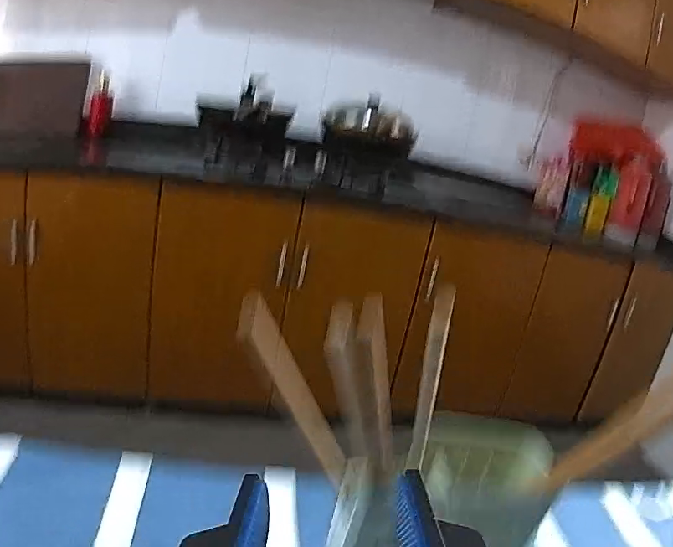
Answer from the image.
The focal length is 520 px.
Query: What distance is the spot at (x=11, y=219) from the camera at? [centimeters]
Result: Somewhere near 119.5cm.
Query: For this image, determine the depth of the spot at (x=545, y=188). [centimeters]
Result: I'd estimate 198.7cm.
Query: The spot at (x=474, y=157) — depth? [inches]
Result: 78.1in, roughly.
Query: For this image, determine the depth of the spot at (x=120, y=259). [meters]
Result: About 1.302m from the camera.
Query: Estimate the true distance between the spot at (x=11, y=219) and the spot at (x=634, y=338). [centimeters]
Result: Looks like 210.4cm.
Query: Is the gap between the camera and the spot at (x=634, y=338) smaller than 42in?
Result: No.
